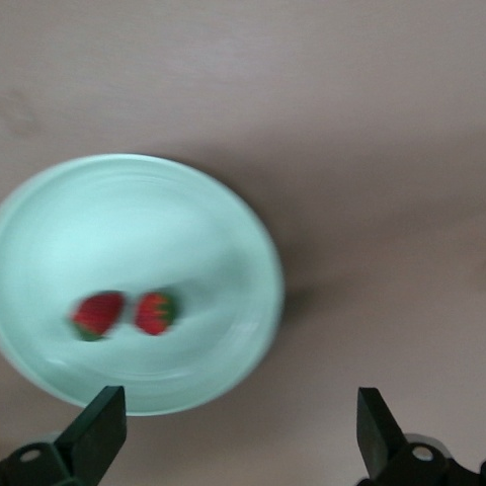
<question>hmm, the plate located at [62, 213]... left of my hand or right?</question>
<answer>Left</answer>
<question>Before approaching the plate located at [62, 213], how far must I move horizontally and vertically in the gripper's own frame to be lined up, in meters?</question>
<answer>Left 0.128m and up 0.076m</answer>
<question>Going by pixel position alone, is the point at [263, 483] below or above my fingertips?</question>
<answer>Below</answer>
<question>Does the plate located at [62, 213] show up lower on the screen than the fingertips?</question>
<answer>No</answer>
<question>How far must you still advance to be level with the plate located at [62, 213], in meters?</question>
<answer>0.106m</answer>
